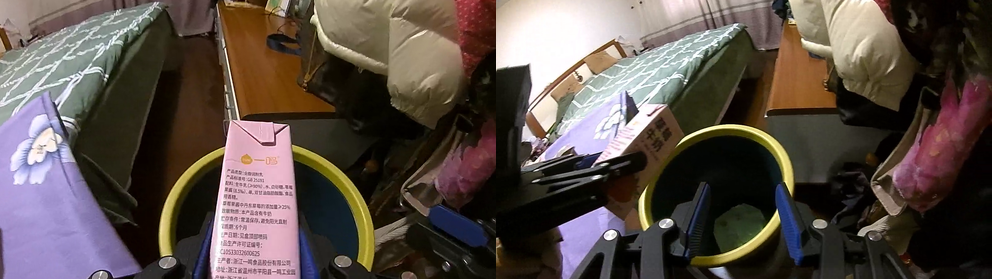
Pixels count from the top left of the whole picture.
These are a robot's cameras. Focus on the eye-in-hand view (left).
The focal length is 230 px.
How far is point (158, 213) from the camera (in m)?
1.003
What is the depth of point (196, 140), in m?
1.325
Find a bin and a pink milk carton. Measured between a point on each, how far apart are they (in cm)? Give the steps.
Bin: pixel (350, 195), depth ≈ 26.2 cm
Pink milk carton: pixel (255, 227), depth ≈ 9.8 cm
Offset across the image ≈ 12.0 cm
Depth offset = 26.2 − 9.8 = 16.4 cm
Total distance = √(offset across the image² + depth offset²) = √(12.0² + 16.4²) = 20.3 cm
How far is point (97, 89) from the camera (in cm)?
62.1
